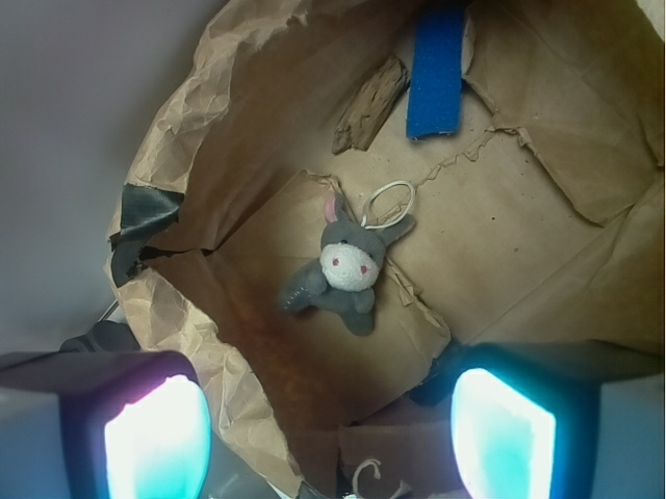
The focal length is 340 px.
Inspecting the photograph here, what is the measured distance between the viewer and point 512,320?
0.194m

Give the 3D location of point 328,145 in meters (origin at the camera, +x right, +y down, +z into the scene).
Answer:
(0.008, -0.070, 0.218)

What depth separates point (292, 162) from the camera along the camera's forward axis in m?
0.222

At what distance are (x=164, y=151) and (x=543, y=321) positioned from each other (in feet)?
0.695

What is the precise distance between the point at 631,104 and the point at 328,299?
20.2 centimetres

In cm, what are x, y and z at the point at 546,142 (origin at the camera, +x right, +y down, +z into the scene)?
(13.0, -6.3, 18.6)

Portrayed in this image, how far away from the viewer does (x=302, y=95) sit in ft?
0.643

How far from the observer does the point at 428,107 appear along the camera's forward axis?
185 millimetres

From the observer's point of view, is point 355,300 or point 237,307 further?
point 237,307

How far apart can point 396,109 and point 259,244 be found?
0.123m

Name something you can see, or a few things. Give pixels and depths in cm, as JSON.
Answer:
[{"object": "gray animal", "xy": [343, 269], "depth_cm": 18.3}, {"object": "crumpled paper bag", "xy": [187, 157], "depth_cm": 14.9}, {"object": "blue block", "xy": [434, 72], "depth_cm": 18.1}]

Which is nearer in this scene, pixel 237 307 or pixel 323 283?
pixel 323 283

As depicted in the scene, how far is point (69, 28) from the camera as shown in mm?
155

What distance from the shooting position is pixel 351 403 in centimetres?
22.0

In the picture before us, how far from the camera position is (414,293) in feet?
0.672

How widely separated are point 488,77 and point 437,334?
5.85 inches

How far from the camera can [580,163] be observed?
0.181m
